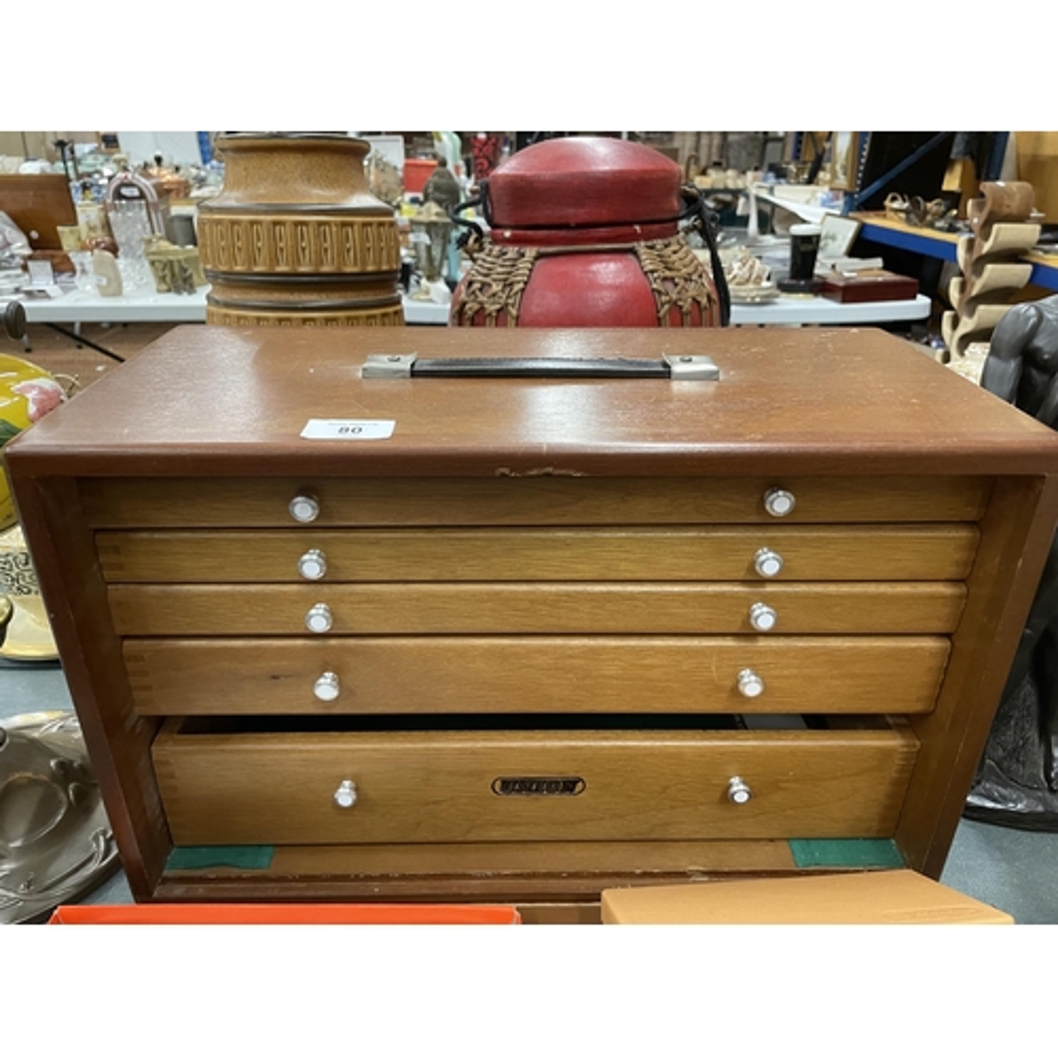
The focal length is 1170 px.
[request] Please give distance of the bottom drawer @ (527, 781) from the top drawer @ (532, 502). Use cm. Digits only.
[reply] 15.1
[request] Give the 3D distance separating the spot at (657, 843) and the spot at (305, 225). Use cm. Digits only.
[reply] 41.4
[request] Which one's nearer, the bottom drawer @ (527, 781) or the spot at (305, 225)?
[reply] bottom drawer @ (527, 781)
